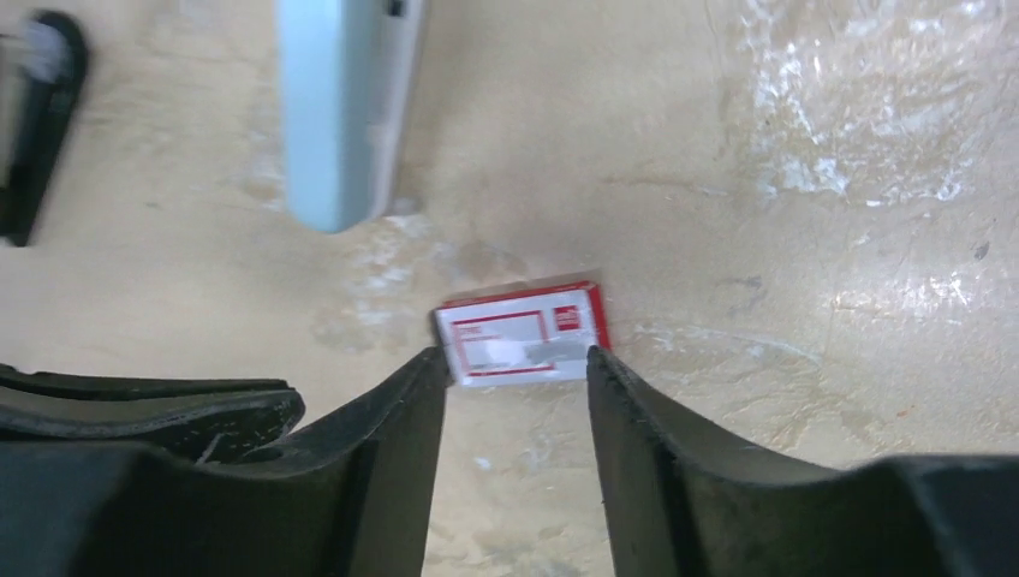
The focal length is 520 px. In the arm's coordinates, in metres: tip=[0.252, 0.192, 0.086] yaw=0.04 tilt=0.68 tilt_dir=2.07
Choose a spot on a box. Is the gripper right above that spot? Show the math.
Box: at (518, 337)
Going straight down, the gripper lands at: (572, 325)
Error right in the picture ≈ -0.023 m
Error up in the picture ≈ -0.008 m
Picture right, in the arm's axes = (cos(yaw), sin(yaw)) = (cos(0.04), sin(0.04)) = (0.999, 0.040)
Picture up, in the arm's axes = (-sin(yaw), cos(yaw)) = (-0.040, 0.999)
Move = error right × picture right + error up × picture up = -0.023 × (0.999, 0.040) + (-0.008) × (-0.040, 0.999) = (-0.023, -0.009) m
Target = tip + move = (0.252, 0.192) + (-0.023, -0.009) = (0.229, 0.183) m
Length of the move = √((-0.023)² + (-0.009)²) = 0.025 m
Lined up (within 0.02 m)? 0.025 ≥ 0.02, so no
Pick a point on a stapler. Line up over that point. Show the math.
Stapler: at (349, 39)
Going straight down, the gripper lands at: (572, 325)
Error right in the picture ≈ -0.067 m
Error up in the picture ≈ 0.104 m
Picture right, in the arm's axes = (cos(yaw), sin(yaw)) = (cos(0.04), sin(0.04)) = (0.999, 0.040)
Picture up, in the arm's axes = (-sin(yaw), cos(yaw)) = (-0.040, 0.999)
Move = error right × picture right + error up × picture up = -0.067 × (0.999, 0.040) + 0.104 × (-0.040, 0.999) = (-0.071, 0.101) m
Target = tip + move = (0.252, 0.192) + (-0.071, 0.101) = (0.181, 0.293) m
Length of the move = √((-0.071)² + 0.101²) = 0.123 m
Lined up before the move (within 0.02 m)? 0.123 ≥ 0.02, so no
